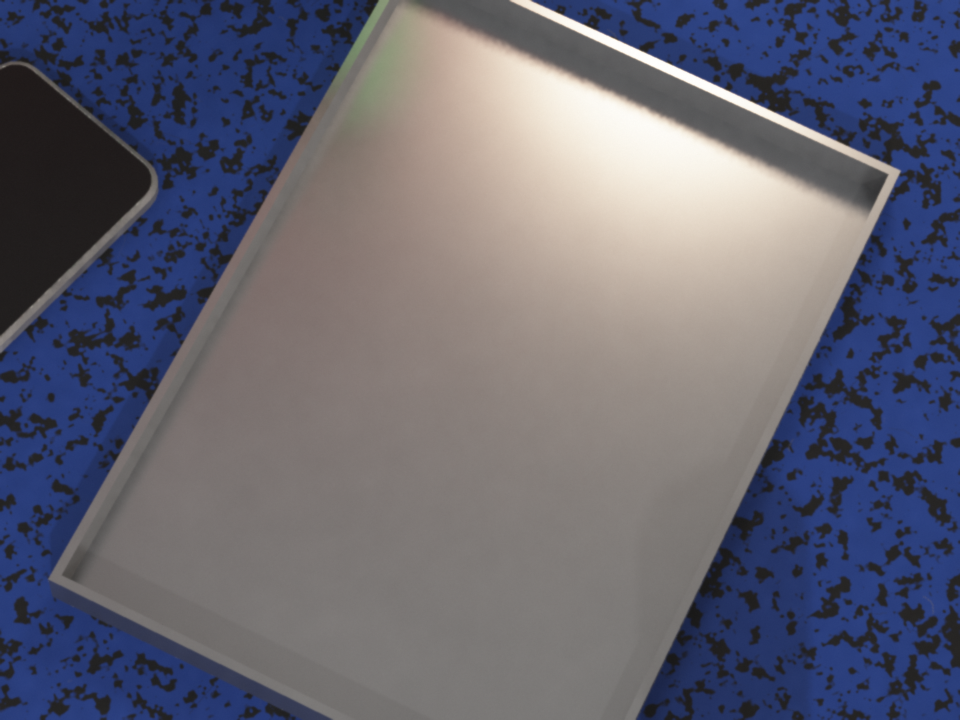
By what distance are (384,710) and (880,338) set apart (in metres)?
0.214

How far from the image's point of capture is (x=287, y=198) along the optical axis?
1055 mm

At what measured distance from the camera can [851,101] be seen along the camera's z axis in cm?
108.4

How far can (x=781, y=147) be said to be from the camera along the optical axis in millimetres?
1073

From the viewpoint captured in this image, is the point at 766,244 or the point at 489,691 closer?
the point at 489,691

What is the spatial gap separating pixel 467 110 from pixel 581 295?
0.079m

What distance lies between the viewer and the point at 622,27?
3.576 ft

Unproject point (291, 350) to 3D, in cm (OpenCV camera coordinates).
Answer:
(-6.3, -0.3, 103.5)

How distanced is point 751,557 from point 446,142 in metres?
0.179

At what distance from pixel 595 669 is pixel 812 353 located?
12.9 cm

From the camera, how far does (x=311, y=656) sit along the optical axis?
39.21 inches

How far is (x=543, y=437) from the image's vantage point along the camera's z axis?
102.8 centimetres

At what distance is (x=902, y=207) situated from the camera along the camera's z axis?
1.070 metres

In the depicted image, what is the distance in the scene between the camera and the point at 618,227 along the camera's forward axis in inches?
41.65

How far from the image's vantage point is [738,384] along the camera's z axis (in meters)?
1.039

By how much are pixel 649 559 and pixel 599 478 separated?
32 millimetres

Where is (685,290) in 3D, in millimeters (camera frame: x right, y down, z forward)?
(70, -24, 1051)

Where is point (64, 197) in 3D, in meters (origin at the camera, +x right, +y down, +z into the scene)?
(-0.141, -0.055, 1.045)

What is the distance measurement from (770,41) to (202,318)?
0.751 feet
